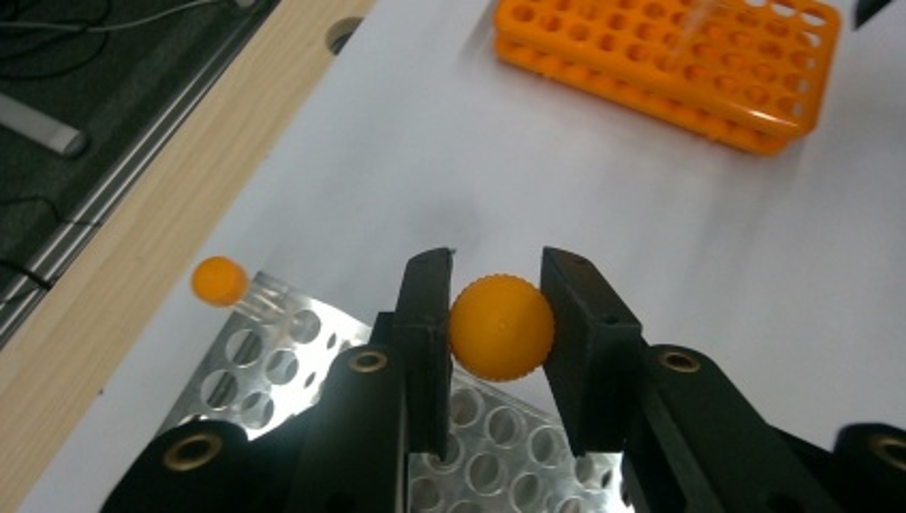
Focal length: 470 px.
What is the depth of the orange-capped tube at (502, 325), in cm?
8.8
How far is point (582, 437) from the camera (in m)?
0.079
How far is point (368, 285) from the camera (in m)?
0.331
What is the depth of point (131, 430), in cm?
29.9
